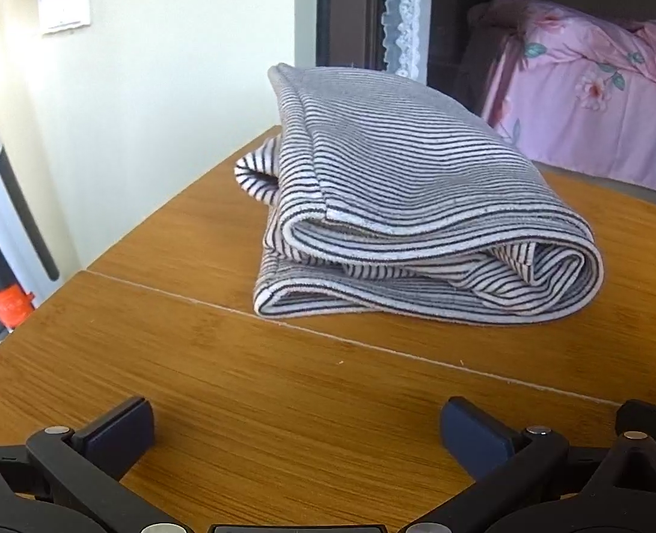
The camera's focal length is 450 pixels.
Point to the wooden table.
column 233, row 397

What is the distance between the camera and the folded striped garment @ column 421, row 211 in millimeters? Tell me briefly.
About 186 millimetres from the camera.

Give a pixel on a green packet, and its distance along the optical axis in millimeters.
I can't find the green packet in this picture.

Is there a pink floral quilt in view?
yes

